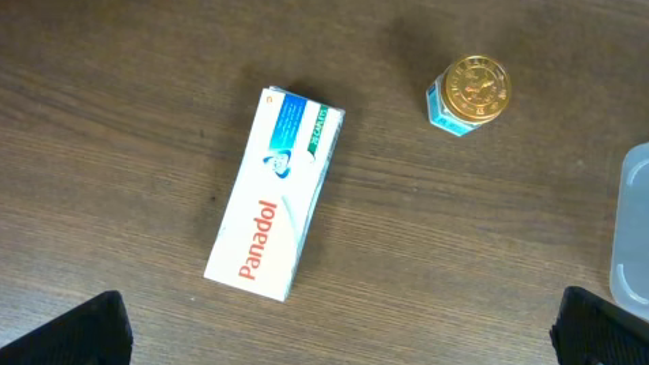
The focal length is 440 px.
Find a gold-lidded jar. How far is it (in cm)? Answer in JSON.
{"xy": [471, 90], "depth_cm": 25.5}
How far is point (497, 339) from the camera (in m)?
0.289
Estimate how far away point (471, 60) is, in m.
0.257
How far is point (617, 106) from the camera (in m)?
0.311
